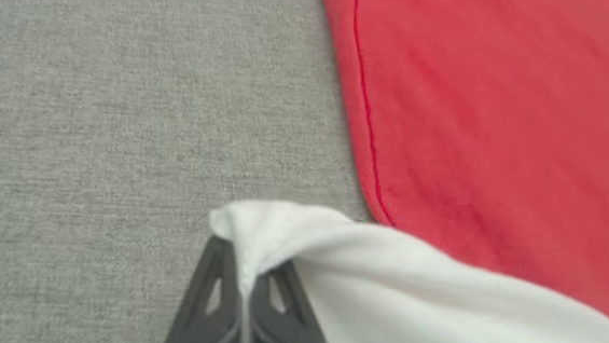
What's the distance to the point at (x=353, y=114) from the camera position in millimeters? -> The point at (x=353, y=114) sits about 190mm away.
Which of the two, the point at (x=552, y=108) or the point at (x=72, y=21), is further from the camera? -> The point at (x=552, y=108) is deeper.
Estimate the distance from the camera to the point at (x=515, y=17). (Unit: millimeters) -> I'd estimate 279mm.
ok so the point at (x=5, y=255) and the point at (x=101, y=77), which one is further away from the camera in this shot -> The point at (x=101, y=77) is farther.
